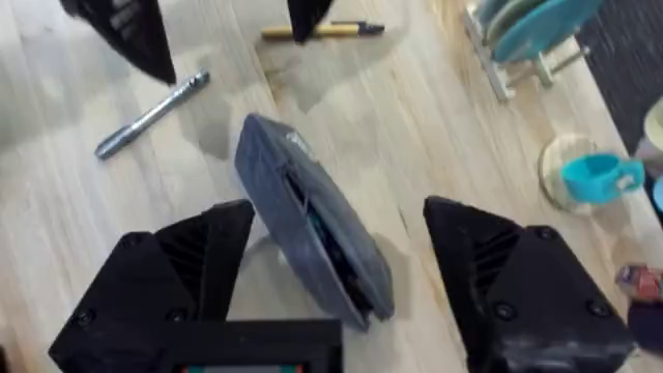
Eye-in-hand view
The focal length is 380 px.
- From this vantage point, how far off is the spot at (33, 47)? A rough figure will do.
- ~40 centimetres
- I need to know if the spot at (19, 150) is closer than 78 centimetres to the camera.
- yes
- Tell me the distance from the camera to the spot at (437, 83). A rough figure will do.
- ~46 centimetres
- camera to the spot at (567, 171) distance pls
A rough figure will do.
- ~42 centimetres
